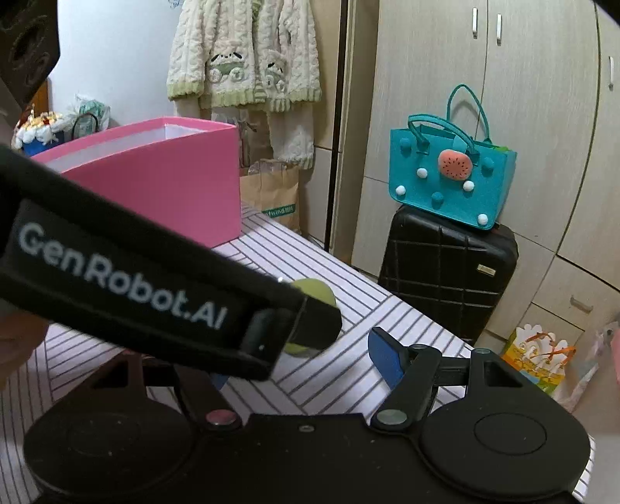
Q1. What is the distance between the camera and the spot at (x=418, y=292) in metres? Return JSON.
A1. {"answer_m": 0.757}

Q2. Work out how far the spot at (x=280, y=448) is from the camera's viewpoint. Report lengths in metres. Return JSON.
A2. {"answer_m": 0.048}

Q3. Need depth of the spot at (x=295, y=425) from the camera. Report lengths in metres. Return JSON.
A3. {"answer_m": 0.056}

Q4. Length of the straight line joining the spot at (x=295, y=425) and the spot at (x=83, y=148) in metres? Return JSON.
A4. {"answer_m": 0.408}

Q5. Tell me if the spot at (x=307, y=267) is farther away than the spot at (x=527, y=164). Return JSON.
A5. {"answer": false}

